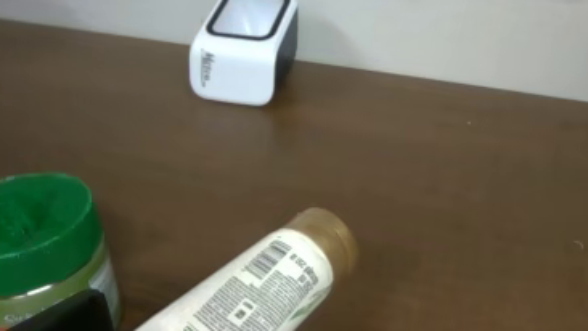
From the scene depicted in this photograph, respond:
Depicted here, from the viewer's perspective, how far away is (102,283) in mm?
287

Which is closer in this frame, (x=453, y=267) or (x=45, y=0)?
(x=453, y=267)

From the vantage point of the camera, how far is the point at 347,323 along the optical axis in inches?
12.24

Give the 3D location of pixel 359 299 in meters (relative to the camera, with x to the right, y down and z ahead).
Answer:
(0.041, 0.083, 0.326)

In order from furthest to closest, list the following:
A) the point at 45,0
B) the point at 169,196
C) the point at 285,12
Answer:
the point at 45,0, the point at 285,12, the point at 169,196

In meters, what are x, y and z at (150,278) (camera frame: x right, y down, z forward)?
(-0.088, 0.070, 0.348)

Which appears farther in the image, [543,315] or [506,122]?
[506,122]

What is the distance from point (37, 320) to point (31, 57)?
2.132 ft

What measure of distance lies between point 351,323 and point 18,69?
50.5 cm

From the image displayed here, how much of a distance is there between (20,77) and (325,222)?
446 mm

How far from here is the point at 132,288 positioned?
0.342 m

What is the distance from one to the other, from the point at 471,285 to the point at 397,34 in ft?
1.158

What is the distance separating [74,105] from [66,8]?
0.247 m

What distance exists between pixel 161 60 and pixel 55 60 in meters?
0.119

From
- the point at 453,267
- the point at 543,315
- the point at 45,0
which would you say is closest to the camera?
the point at 543,315

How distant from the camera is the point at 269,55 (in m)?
0.518

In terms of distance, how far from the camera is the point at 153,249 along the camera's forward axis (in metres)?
0.371

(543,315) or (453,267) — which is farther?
(453,267)

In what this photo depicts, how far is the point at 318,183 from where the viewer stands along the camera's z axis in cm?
43.3

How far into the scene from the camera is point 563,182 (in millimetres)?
426

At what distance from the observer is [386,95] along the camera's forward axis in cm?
57.1

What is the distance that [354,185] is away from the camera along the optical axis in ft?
1.410

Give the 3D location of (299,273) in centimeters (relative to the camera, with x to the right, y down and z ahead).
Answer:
(0.4, 5.8, 28.6)
